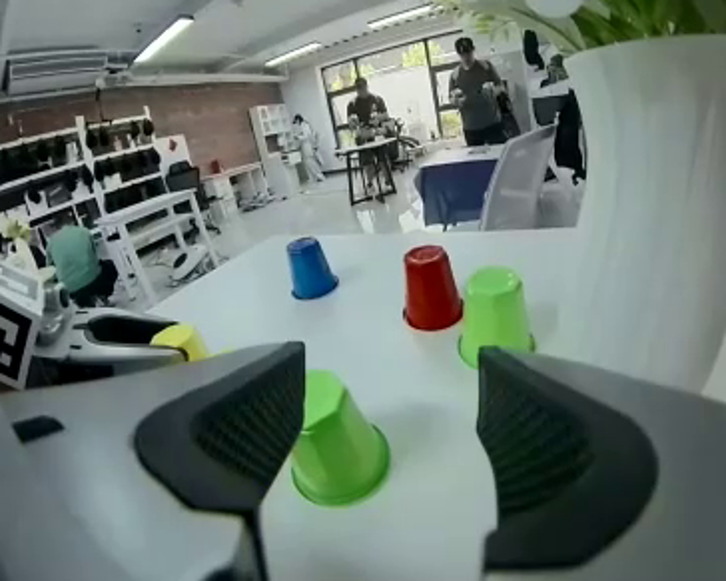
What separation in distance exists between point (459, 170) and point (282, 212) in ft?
10.717

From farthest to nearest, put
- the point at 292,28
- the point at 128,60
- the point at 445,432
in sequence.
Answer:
the point at 292,28 > the point at 128,60 > the point at 445,432

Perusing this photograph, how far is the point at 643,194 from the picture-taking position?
8.0cm

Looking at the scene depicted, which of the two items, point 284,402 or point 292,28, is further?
point 292,28

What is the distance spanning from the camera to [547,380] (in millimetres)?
73

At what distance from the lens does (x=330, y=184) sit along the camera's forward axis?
5133mm

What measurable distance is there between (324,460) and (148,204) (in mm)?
2839

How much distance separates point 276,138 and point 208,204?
2.010 metres

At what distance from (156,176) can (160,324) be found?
15.290 feet

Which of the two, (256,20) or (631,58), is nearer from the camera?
(631,58)

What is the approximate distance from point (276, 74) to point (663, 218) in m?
6.639

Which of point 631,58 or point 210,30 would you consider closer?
point 631,58

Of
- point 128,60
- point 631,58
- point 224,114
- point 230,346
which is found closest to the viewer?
point 631,58

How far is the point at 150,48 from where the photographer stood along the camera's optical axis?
2416 millimetres

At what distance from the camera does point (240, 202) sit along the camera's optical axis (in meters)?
5.318

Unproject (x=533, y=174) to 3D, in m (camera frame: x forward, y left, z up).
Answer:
(0.847, -0.566, 0.358)

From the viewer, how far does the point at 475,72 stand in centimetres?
203.2

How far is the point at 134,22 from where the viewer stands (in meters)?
2.184

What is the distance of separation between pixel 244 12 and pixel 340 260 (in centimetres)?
446.4

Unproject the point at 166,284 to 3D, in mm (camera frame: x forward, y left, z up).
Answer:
(2751, 1905, -31)

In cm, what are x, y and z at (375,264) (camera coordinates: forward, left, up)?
(50.0, -2.1, 4.2)

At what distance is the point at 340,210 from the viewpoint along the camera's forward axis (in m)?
3.757

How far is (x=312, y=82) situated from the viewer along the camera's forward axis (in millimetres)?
4550
